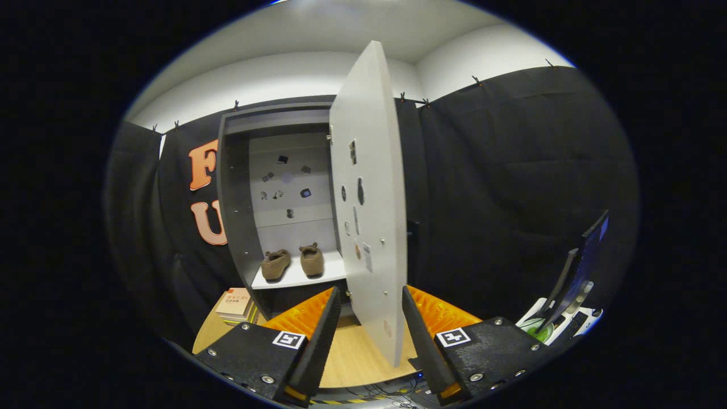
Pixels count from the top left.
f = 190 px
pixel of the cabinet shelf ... column 295, row 279
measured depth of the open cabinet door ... 24.4 cm.
